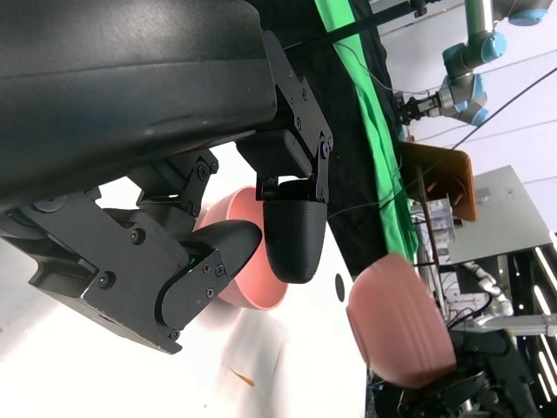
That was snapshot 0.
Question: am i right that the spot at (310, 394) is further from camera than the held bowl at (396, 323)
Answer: Yes

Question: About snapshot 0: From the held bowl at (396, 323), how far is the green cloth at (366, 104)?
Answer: 825mm

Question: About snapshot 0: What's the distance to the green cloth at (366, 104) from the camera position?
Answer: 980mm

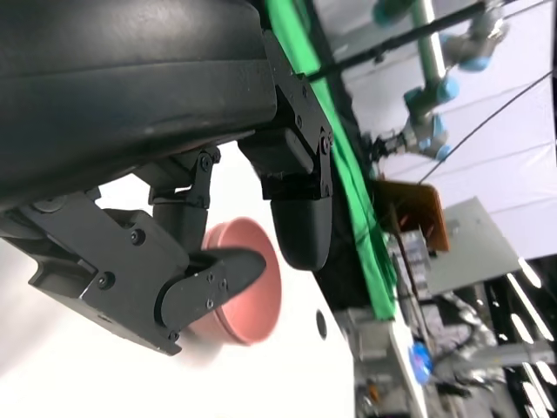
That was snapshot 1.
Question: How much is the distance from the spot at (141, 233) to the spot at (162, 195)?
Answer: 45mm

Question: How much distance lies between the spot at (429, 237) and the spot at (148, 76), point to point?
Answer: 1308mm

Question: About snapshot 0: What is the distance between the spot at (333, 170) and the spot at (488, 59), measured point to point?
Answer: 816mm

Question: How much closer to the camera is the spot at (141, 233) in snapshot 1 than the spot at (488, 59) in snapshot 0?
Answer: 1206mm

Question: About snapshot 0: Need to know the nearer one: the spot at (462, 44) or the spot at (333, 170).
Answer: The spot at (333, 170)

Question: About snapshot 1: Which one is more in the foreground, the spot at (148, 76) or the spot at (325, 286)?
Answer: The spot at (148, 76)

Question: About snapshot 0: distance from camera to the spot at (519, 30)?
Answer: 1919mm

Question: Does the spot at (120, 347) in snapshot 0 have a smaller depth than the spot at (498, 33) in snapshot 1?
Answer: Yes

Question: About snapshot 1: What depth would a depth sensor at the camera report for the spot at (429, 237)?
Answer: 1243mm

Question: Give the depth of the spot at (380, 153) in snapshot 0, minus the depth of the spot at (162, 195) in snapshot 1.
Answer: 893mm

